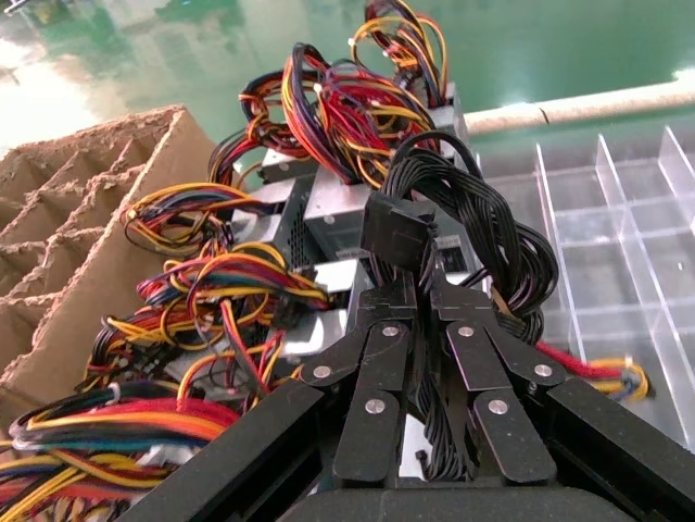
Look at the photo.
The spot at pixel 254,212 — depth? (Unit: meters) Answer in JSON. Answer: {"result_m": 0.446}
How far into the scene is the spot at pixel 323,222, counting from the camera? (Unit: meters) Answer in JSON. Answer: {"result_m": 0.439}
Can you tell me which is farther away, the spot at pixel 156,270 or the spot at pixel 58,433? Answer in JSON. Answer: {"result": "spot at pixel 156,270"}
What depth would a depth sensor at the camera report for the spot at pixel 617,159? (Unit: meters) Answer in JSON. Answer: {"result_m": 0.579}
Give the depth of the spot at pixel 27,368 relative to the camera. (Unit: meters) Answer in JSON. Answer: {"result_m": 0.358}
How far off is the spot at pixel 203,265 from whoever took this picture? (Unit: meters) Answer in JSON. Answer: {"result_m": 0.312}
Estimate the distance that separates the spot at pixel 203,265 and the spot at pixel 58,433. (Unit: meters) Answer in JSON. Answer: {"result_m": 0.119}
